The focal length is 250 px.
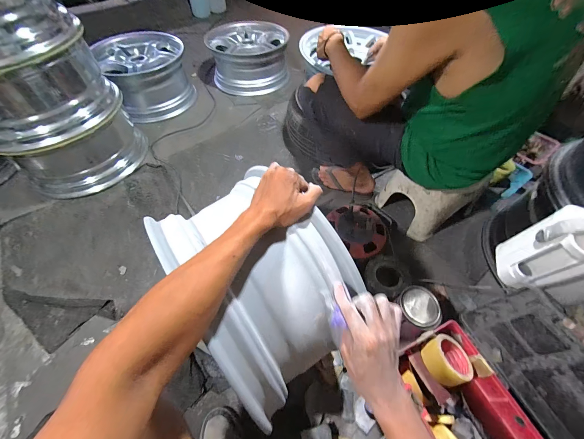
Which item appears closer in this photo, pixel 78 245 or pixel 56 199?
pixel 78 245

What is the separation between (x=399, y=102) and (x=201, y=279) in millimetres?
602

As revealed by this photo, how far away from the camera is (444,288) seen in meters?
0.771

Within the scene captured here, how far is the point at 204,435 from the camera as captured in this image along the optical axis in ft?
1.829

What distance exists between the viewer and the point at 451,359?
58.9 cm

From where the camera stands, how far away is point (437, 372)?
0.538 metres

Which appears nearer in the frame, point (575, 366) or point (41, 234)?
point (575, 366)

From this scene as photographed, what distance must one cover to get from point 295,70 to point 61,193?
1.316 metres

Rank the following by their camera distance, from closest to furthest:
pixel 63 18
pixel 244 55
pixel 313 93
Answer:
pixel 313 93, pixel 63 18, pixel 244 55

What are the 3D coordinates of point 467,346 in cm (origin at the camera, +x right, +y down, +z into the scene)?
(39.9, 28.9, 57.8)

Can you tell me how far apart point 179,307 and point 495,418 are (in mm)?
709

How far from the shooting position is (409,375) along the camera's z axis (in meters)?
0.587

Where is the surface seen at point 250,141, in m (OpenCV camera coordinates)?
(-0.191, -0.357, 1.167)

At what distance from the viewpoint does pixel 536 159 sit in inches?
39.95

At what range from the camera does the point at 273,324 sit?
1.219ft

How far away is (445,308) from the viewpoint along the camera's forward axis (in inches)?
29.60

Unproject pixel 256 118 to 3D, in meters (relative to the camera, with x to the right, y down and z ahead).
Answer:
(-0.178, -0.501, 1.261)

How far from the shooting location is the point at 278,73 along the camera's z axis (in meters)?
1.386

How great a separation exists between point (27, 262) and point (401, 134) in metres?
1.223

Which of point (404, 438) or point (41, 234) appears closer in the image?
point (404, 438)

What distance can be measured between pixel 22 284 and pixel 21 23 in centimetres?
75.0

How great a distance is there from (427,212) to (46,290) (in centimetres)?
120.0

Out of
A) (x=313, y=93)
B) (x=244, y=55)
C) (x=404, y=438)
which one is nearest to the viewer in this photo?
(x=404, y=438)
